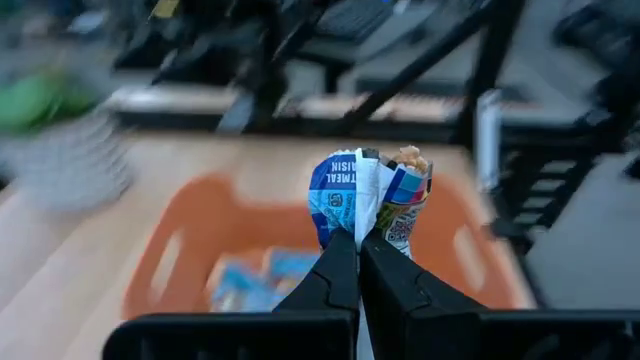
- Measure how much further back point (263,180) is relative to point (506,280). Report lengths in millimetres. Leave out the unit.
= 271
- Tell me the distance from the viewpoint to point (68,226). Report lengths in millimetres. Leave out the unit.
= 427
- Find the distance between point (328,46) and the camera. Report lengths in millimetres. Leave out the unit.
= 739
